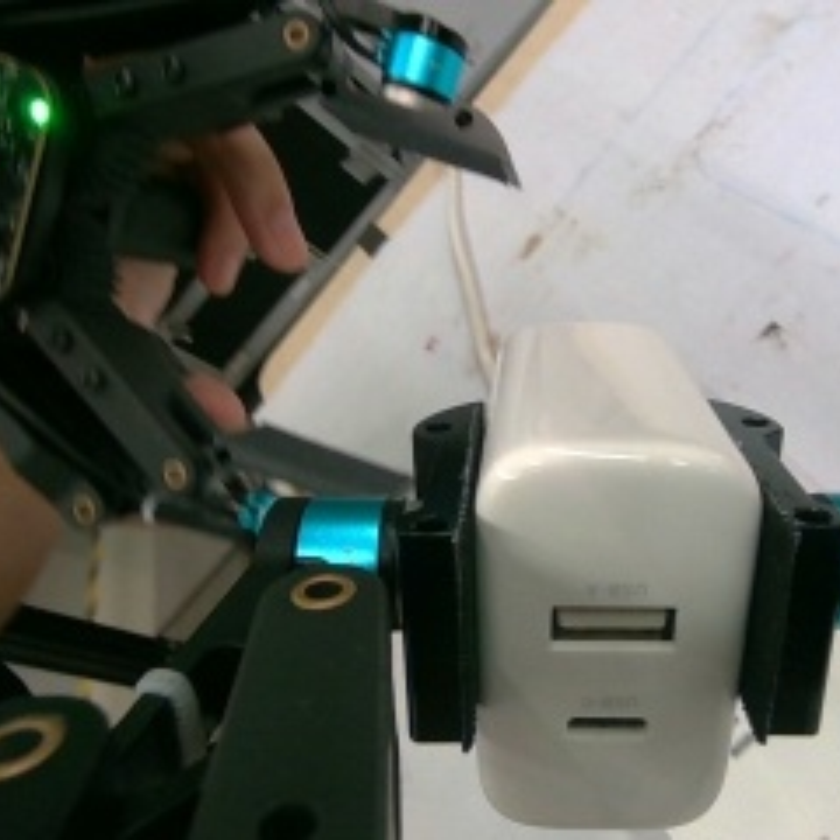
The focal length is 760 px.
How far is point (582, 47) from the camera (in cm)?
46.9
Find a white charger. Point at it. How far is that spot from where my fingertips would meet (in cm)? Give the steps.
Where the fingertips would meet: pixel (570, 463), depth ≈ 11.2 cm
White charger: pixel (617, 498), depth ≈ 7.7 cm
Ahead = object depth - fingertip depth = 7.7 - 11.2 = -3.5 cm
Right of the fingertips ≈ 0.2 cm
Down from the fingertips ≈ 0.2 cm
Total distance = √(ahead² + right² + down²) = √((-3.5)² + 0.2² + 0.2²) = 3.5 cm
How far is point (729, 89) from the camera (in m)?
0.36
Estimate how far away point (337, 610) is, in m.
0.07
